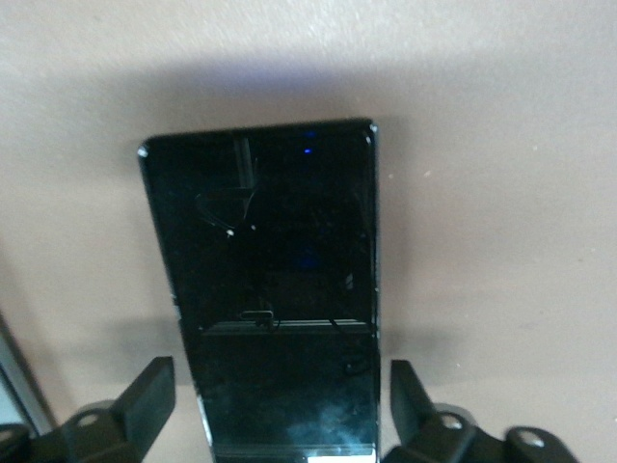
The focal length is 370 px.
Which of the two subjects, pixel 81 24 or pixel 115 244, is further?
pixel 115 244

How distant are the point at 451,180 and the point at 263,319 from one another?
7.8cm

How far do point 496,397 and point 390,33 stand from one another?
0.148 metres

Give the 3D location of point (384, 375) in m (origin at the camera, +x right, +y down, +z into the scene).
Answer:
(0.030, 0.059, 0.154)

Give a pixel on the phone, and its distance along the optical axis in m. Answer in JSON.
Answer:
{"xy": [271, 290], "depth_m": 0.124}

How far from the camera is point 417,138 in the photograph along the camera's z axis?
4.56 inches

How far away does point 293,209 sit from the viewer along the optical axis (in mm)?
114

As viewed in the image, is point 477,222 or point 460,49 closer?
point 460,49

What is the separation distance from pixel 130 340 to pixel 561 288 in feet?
0.542

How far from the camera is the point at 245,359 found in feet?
0.442

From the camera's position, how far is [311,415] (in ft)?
0.474

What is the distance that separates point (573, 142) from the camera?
0.116 m

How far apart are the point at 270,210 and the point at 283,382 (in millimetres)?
67

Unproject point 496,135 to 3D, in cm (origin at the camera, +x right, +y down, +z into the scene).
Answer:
(5.7, -3.0, 11.5)

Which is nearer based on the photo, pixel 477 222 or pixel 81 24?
pixel 81 24

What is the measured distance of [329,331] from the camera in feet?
0.426

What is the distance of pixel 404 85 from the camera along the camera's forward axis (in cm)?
11.0

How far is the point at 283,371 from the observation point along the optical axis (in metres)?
0.137
